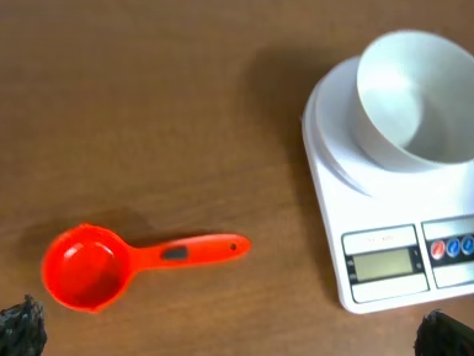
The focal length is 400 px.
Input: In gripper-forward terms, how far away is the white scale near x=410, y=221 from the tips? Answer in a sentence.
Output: Along the tool axis, the white scale sits beyond the tool tip by 8.5 inches.
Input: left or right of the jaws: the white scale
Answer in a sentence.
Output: In the photo, the white scale is found to the right of the gripper.
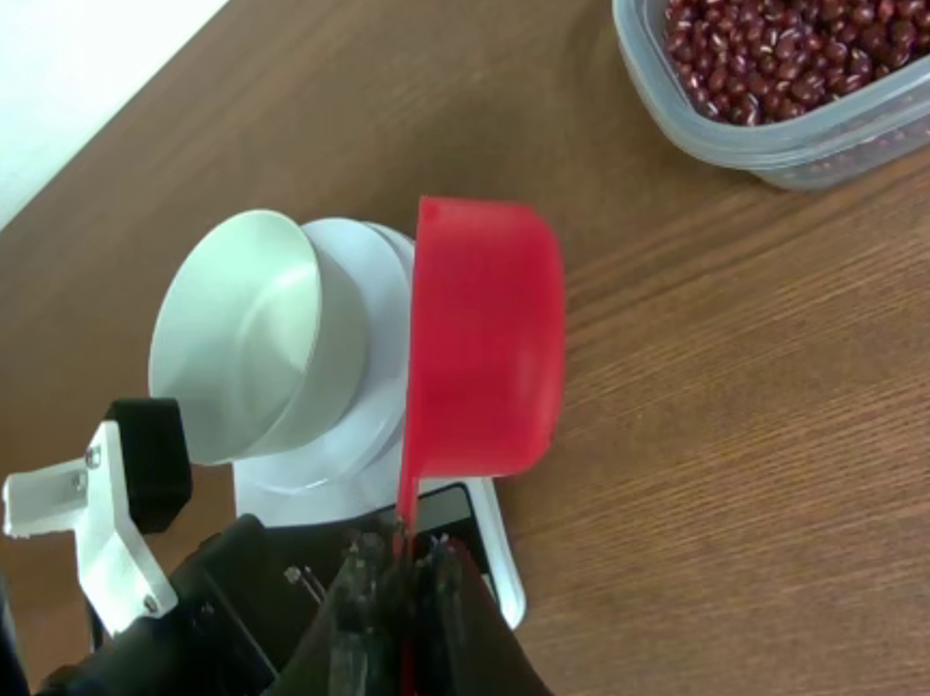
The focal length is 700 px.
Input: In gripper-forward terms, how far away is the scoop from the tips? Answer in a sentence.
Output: Along the tool axis, the scoop sits beyond the tool tip by 0.7 inches.
